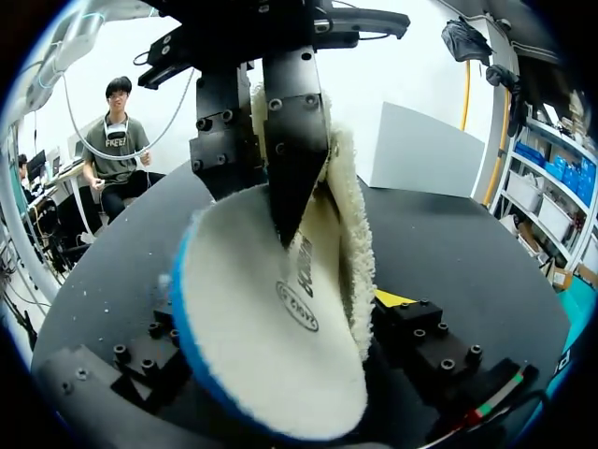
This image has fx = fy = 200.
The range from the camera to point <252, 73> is 1051mm.
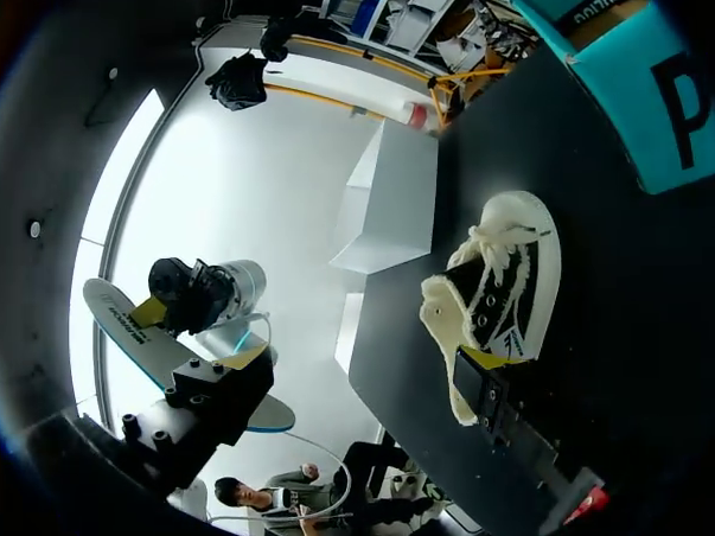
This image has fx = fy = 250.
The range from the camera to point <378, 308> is 664mm.
